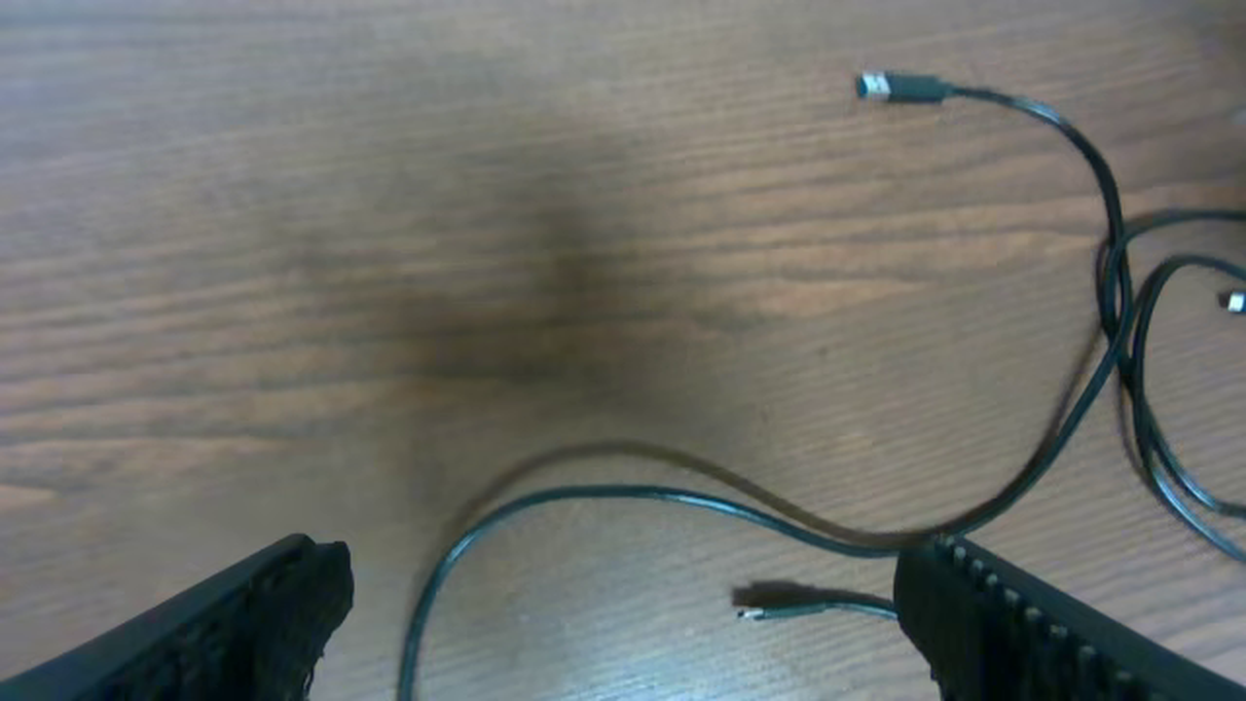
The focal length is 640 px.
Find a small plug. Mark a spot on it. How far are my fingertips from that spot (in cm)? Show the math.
Where the fingertips would meet: pixel (621, 575), depth ≈ 9.5 cm
Small plug: pixel (880, 86), depth ≈ 30.0 cm
Forward = object depth − fingertip depth = 30.0 − 9.5 = 20.5 cm
Right of the fingertips ≈ 12.1 cm
Down from the fingertips ≈ -16.0 cm
Total distance = √(forward² + right² + down²) = √(20.5² + 12.1² + (-16.0)²) = 28.7 cm
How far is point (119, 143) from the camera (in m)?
0.26
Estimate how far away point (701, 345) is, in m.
0.26
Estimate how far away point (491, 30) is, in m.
0.29
